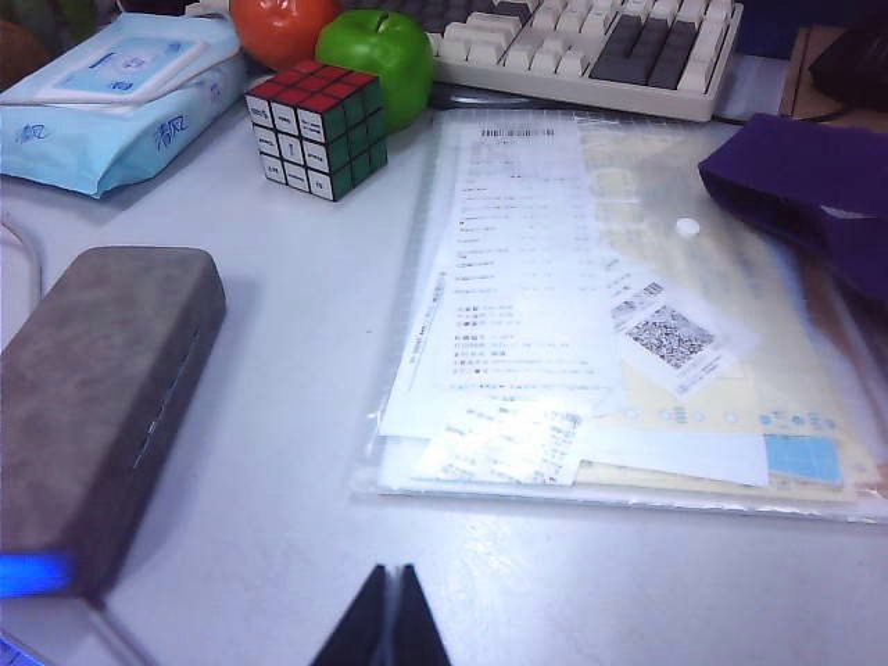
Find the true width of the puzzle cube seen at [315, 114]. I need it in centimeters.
7.9 cm
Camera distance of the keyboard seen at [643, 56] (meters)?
0.431 m
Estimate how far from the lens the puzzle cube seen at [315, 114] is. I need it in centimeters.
35.3 cm
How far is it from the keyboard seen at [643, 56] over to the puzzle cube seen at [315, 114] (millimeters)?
230 mm
